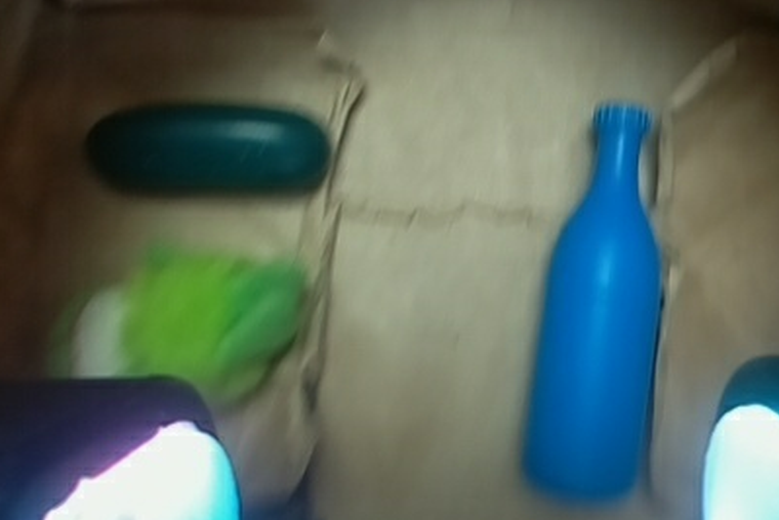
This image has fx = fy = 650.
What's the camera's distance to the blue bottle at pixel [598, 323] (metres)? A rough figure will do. Approximately 0.18 m
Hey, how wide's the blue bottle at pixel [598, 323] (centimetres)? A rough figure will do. Approximately 3 cm
